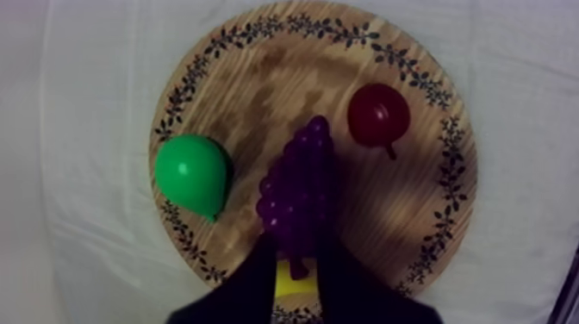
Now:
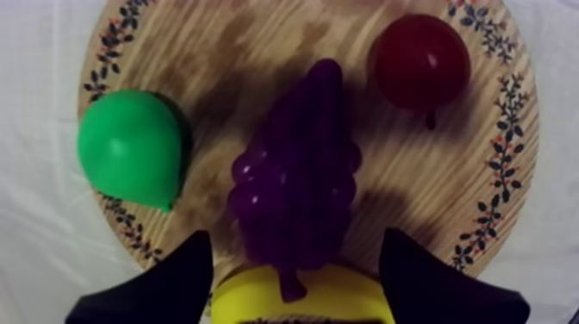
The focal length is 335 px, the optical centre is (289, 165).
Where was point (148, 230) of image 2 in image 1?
[197, 236]
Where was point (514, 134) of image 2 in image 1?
[456, 160]
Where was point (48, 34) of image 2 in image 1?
[124, 90]
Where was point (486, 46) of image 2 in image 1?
[428, 99]
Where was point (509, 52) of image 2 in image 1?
[446, 101]
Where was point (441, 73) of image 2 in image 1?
[385, 121]
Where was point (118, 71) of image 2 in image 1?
[181, 121]
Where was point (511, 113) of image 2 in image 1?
[452, 144]
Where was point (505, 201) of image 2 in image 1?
[456, 210]
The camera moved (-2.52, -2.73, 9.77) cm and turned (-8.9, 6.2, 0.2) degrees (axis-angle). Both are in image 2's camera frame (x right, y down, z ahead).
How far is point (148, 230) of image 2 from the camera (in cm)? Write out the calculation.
Match in image 1: (197, 236)
Lens distortion: too large to triangulate
Depth: about 24.6 cm
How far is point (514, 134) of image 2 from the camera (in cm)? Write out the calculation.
Match in image 1: (456, 160)
Lens distortion: too large to triangulate
Depth: about 17.1 cm
